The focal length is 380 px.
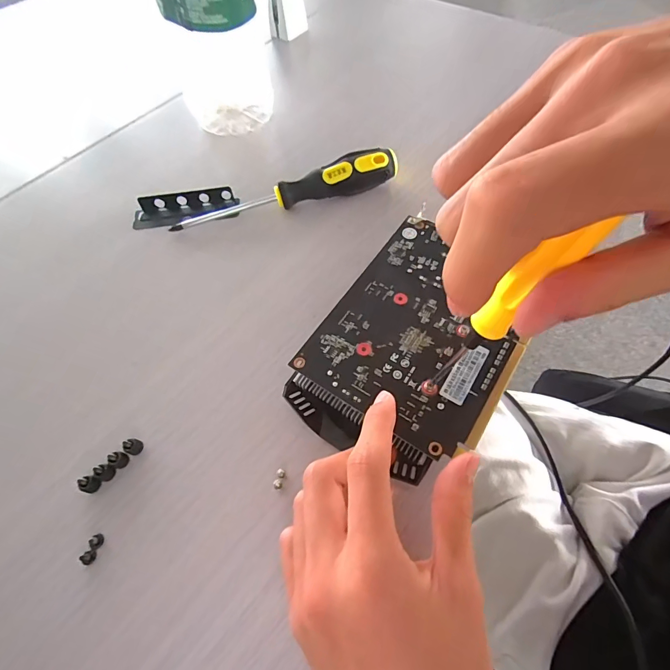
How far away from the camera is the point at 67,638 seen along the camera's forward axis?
7.61 inches

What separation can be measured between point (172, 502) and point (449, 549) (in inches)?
6.16

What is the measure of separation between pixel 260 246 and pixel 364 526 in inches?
9.45

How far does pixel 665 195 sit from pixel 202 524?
241 mm

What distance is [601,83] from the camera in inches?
3.69

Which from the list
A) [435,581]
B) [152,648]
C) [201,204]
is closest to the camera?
[435,581]

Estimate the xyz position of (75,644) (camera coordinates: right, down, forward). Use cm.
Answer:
(-13.2, 15.7, 19.2)

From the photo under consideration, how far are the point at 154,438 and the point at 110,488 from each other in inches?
1.38

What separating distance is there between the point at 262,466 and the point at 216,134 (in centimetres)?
34.3

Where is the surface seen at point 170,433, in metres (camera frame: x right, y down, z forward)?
(-0.104, 0.062, 0.241)

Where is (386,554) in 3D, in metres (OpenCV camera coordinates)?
(0.020, 0.085, 0.146)

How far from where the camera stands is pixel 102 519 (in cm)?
21.8

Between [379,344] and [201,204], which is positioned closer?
[379,344]

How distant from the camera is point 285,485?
0.733ft

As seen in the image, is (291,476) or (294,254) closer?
(291,476)

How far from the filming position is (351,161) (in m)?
0.322

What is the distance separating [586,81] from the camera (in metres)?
0.095

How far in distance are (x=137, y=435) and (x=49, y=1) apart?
0.869 m

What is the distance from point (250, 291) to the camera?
29.6 centimetres

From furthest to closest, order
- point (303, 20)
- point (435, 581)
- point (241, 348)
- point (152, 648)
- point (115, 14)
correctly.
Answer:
point (115, 14)
point (303, 20)
point (241, 348)
point (152, 648)
point (435, 581)

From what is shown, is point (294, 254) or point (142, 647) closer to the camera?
point (142, 647)

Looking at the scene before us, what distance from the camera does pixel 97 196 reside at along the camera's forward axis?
0.357 metres

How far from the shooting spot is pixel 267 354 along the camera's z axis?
0.876 feet
